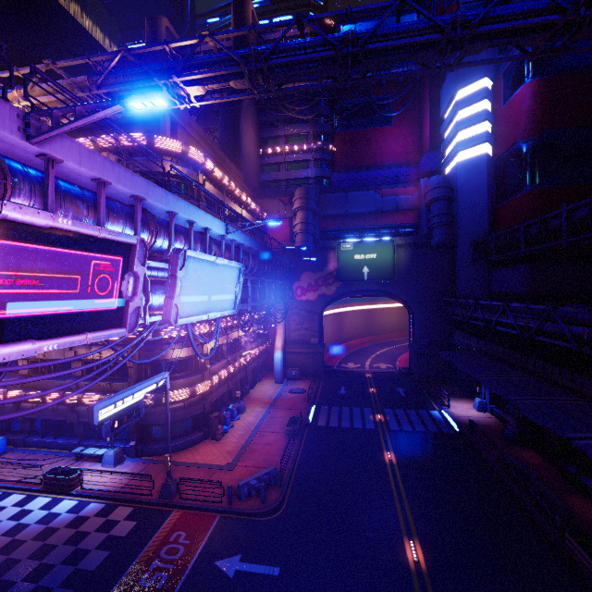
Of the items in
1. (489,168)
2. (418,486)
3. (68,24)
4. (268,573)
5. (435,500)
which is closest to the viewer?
(268,573)

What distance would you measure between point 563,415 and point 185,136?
31.5 metres

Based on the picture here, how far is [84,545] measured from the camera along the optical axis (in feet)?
46.8

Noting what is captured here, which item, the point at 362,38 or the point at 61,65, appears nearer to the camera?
the point at 362,38

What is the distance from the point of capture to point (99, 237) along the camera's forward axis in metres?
7.71

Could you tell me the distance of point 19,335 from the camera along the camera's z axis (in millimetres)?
6277

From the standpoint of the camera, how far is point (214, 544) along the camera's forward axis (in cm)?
1415

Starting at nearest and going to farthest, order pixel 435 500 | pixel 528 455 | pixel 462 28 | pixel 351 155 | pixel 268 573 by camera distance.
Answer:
1. pixel 268 573
2. pixel 462 28
3. pixel 435 500
4. pixel 528 455
5. pixel 351 155

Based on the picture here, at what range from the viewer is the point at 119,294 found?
29.1 ft

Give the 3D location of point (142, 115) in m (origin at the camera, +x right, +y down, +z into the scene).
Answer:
(-11.94, -14.11, 23.09)

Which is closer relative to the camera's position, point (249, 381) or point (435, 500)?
point (435, 500)

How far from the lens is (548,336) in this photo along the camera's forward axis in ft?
61.0

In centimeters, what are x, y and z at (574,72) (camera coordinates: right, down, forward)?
(2554, -2046, 2711)

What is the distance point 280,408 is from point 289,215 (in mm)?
26638

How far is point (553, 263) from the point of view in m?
26.9

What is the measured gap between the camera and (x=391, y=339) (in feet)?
230

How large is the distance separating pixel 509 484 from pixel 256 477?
15086mm

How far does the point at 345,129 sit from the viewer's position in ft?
166

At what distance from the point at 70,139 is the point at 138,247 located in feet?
10.0

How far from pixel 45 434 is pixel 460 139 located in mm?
52436

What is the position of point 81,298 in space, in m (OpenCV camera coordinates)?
(-5.51, 0.06, 7.61)

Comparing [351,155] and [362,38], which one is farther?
[351,155]

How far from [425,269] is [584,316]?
75.4 feet
